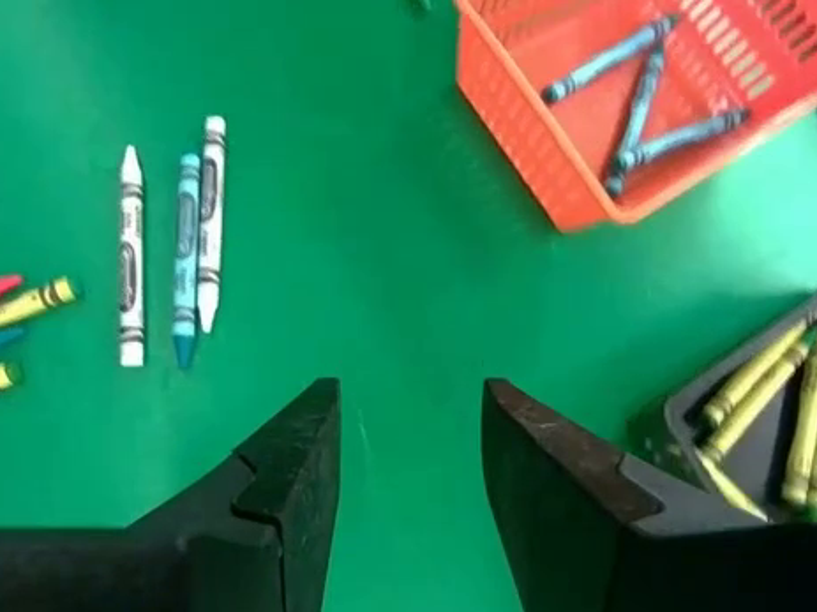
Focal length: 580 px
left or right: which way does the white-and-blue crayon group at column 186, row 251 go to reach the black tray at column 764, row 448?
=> Right
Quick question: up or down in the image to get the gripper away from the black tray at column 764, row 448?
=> Up
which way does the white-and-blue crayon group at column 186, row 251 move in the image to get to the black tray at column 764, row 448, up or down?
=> Down
